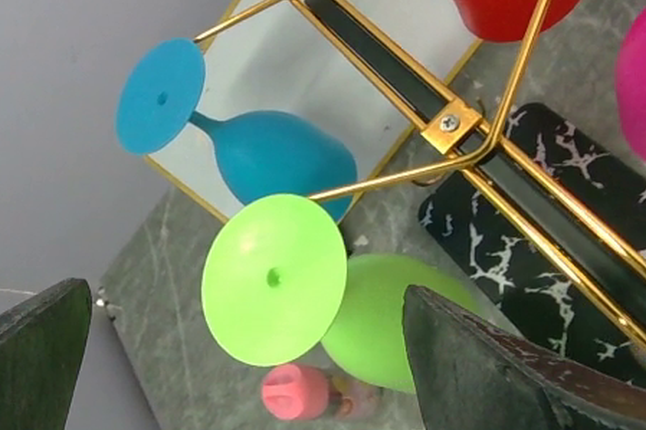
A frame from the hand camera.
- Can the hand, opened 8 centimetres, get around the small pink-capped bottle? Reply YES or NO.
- YES
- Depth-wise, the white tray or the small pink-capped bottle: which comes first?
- the small pink-capped bottle
